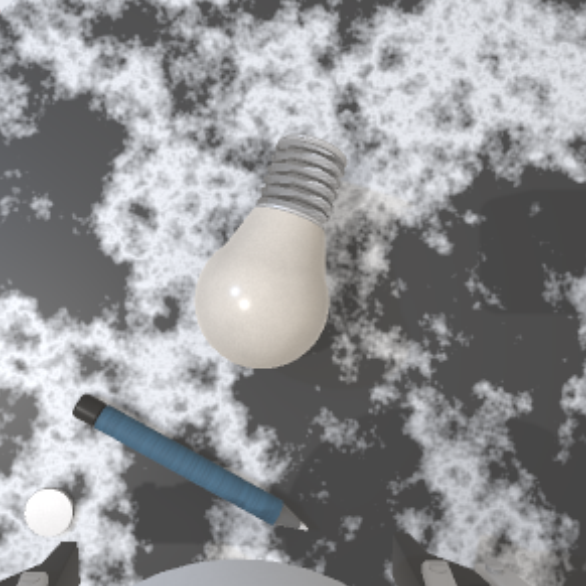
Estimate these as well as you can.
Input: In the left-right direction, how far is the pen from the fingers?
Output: 1.9 centimetres to the left.
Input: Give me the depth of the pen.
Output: Approximately 18.0 centimetres.
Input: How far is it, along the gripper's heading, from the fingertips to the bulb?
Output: Approximately 1.2 centimetres.
